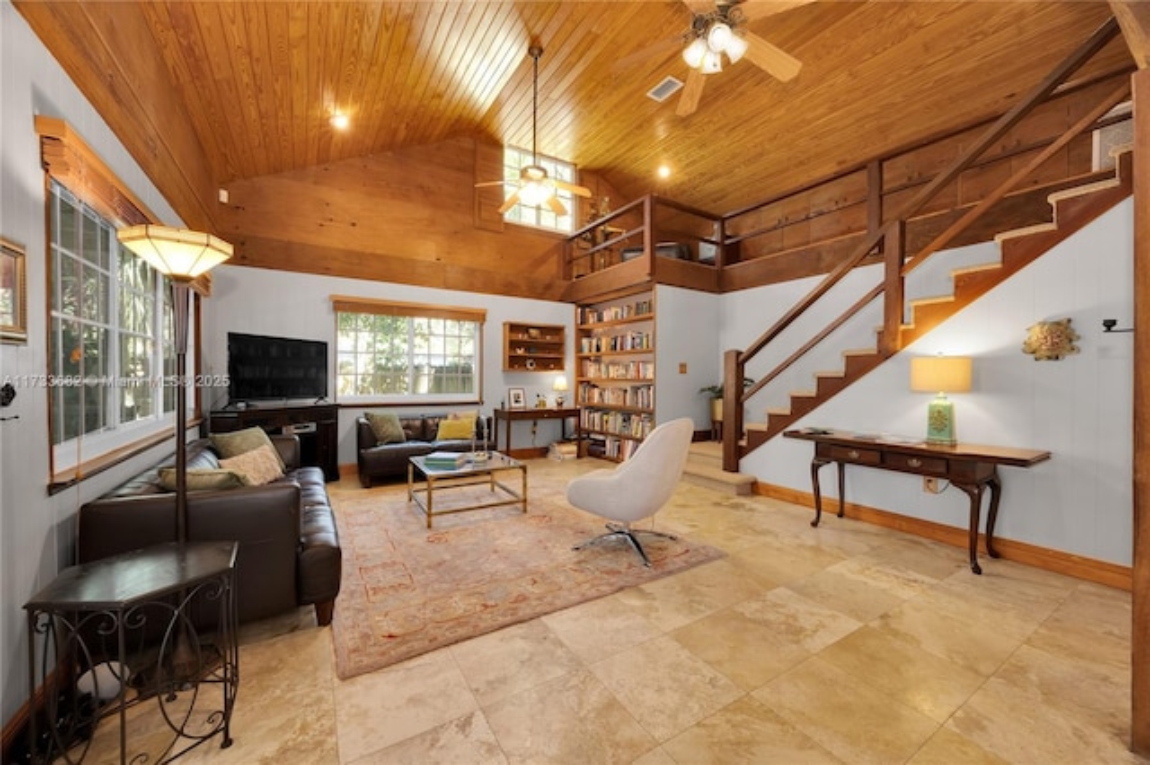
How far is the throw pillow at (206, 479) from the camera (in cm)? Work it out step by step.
Edge pixels: (158, 479), (242, 479)
Physical size ≈ 38.6 cm
Size in the image = 242 - 158 = 84 px
Focal length ≈ 460 px
Depth = focal length * physical size / size in the image = 460 * 38.6 / 84 = 211.4 cm
